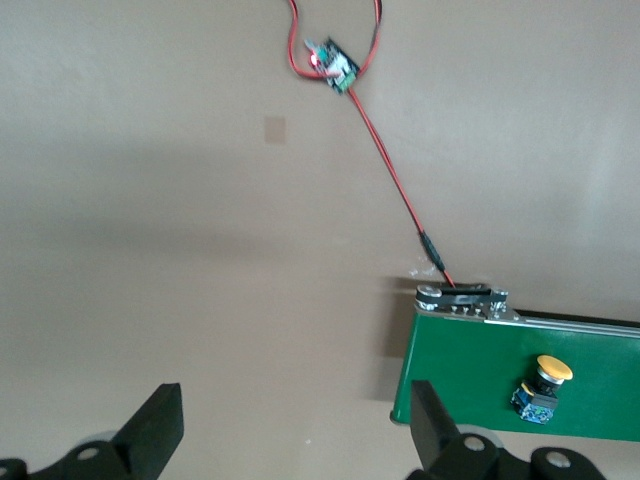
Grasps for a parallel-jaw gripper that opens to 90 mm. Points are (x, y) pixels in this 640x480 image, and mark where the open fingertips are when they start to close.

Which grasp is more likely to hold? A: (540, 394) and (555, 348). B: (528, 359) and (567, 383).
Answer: B

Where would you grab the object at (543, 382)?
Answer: [[506, 397], [566, 383]]

